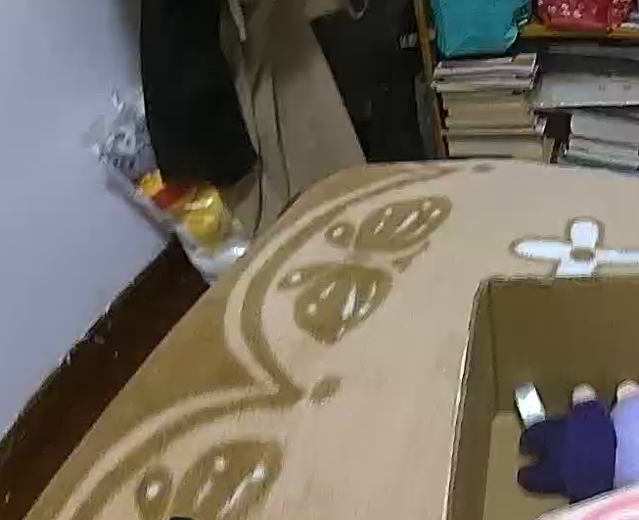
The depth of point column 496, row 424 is 322 millimetres.
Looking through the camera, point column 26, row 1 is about 995 millimetres away.
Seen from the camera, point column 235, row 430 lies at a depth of 402 millimetres.
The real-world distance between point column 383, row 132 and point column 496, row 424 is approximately 1004 millimetres.
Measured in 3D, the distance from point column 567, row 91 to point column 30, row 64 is 1032 millimetres.
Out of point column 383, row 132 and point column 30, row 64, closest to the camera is point column 30, row 64.
